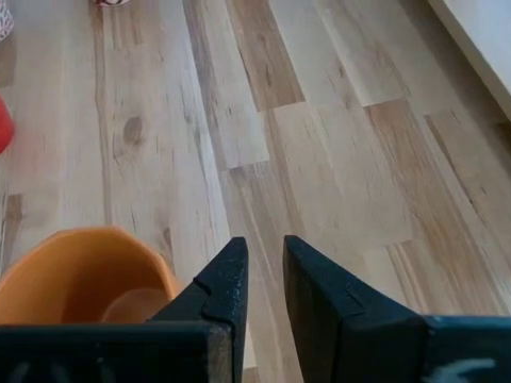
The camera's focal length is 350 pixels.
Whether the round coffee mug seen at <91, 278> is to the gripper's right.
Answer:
No
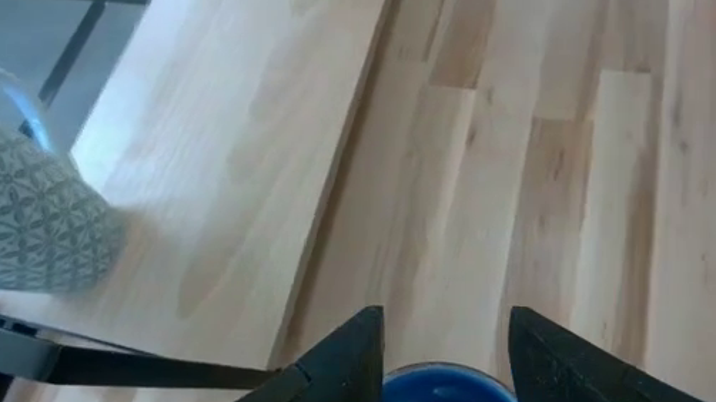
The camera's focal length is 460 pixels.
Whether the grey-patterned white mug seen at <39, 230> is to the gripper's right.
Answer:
No
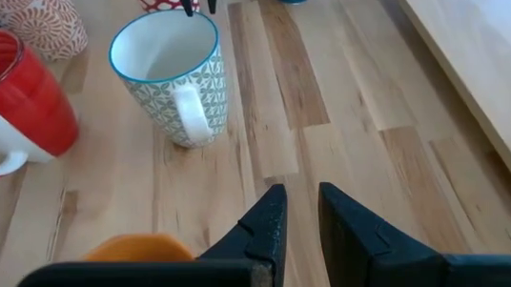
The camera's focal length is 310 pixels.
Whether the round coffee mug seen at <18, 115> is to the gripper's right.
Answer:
No
